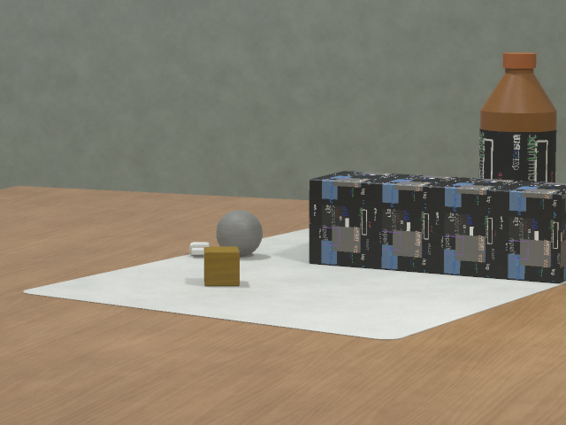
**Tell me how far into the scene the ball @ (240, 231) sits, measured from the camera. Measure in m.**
roughly 1.57m

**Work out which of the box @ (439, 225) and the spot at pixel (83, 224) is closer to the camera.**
the box @ (439, 225)

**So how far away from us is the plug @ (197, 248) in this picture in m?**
roughly 1.59m

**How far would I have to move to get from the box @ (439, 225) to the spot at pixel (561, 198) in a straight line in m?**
roughly 0.10m

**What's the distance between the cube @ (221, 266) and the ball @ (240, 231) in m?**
roughly 0.13m

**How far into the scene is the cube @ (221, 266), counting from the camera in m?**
roughly 1.44m

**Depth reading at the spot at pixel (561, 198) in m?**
roughly 1.46m

